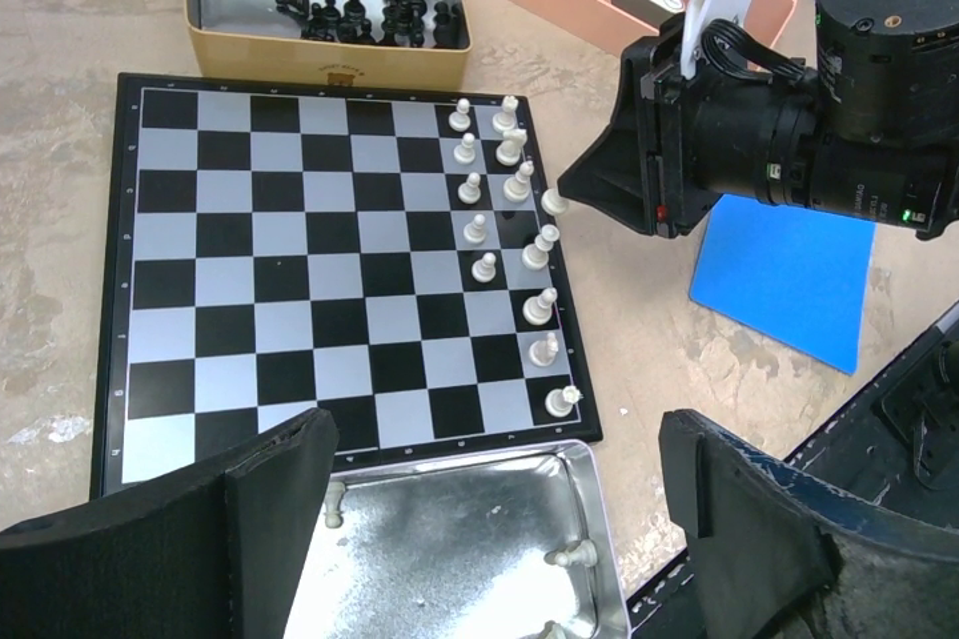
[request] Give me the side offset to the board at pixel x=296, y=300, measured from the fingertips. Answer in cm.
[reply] left 13.8
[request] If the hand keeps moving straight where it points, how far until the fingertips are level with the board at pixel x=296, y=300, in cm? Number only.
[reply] 16.5
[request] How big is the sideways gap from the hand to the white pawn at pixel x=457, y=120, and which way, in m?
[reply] left 0.050
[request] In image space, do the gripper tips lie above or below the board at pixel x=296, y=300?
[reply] below
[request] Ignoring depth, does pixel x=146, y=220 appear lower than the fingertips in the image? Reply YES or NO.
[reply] NO
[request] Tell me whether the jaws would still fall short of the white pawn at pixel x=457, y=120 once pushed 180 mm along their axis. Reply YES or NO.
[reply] YES
